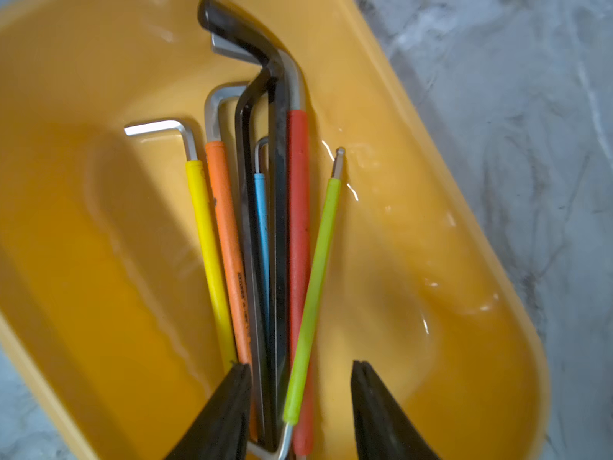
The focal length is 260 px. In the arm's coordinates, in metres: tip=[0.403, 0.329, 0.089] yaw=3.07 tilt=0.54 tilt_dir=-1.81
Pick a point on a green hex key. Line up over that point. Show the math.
Green hex key: at (315, 287)
Going straight down, the gripper lands at: (296, 337)
Gap right in the image: about 0.010 m
Gap up in the image: about 0.024 m
Image right, in the arm's axes = (cos(yaw), sin(yaw)) = (cos(3.07), sin(3.07)) = (-0.997, 0.072)
Image up, in the arm's axes = (-sin(yaw), cos(yaw)) = (-0.072, -0.997)
Move = gap right * image right + gap up * image up = 0.010 * (-0.997, 0.072) + 0.024 * (-0.072, -0.997) = (-0.012, -0.023) m
Goal = tip + move = (0.403, 0.329) + (-0.012, -0.023) = (0.391, 0.306) m
Distance to move = sqrt((-0.012)^2 + (-0.023)^2) = 0.026 m
Lined up to begin with (within 0.02 m)? 0.026 >= 0.02, so no
